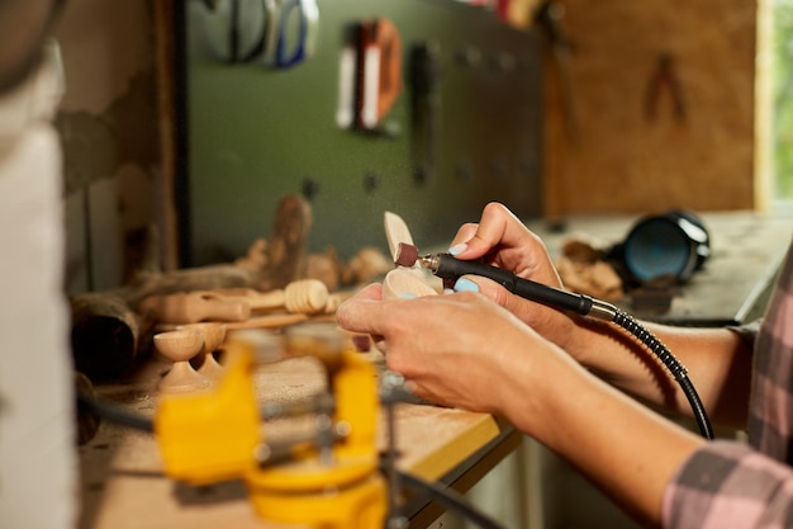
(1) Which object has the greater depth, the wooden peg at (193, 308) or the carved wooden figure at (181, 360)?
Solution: wooden peg
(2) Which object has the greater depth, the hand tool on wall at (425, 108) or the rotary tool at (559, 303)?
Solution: hand tool on wall
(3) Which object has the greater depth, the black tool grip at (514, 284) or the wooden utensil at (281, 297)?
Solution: wooden utensil
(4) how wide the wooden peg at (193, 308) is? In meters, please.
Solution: 0.033
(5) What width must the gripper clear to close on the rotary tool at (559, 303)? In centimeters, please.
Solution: 1.8
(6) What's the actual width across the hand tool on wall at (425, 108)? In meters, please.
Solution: 0.051
